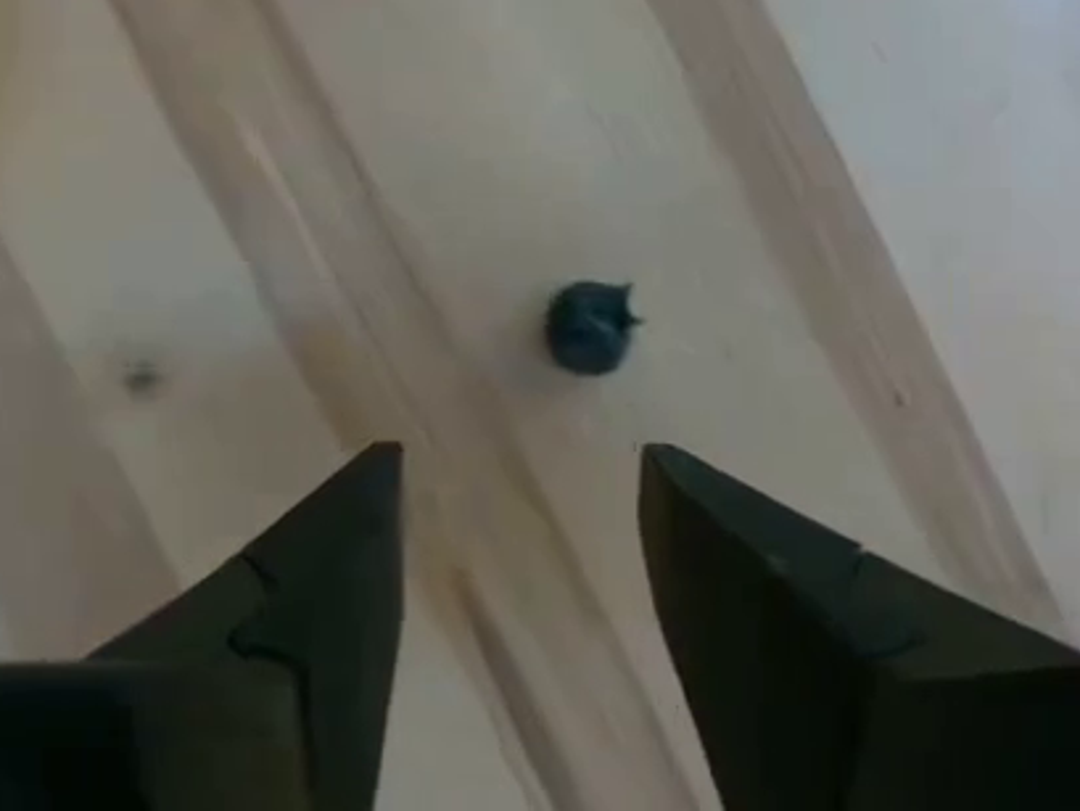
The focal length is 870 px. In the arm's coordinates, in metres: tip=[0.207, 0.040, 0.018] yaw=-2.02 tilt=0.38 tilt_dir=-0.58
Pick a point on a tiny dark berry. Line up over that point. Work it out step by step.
Tiny dark berry: pixel (592, 323)
Where the gripper would land: (516, 449)
Gap right in the image ≈ 0.013 m
Gap up in the image ≈ 0.021 m
Image right, in the arm's axes = (cos(yaw), sin(yaw)) = (cos(-2.02), sin(-2.02)) = (-0.434, -0.901)
Image up, in the arm's axes = (-sin(yaw), cos(yaw)) = (0.901, -0.434)
Move = gap right × image right + gap up × image up = 0.013 × (-0.434, -0.901) + 0.021 × (0.901, -0.434) = (0.013, -0.021) m
Target = tip + move = (0.207, 0.040) + (0.013, -0.021) = (0.220, 0.019) m
Length of the move = √(0.013² + (-0.021)²) = 0.025 m
Lined up to begin with (within 0.02 m)? 0.025 ≥ 0.02, so no
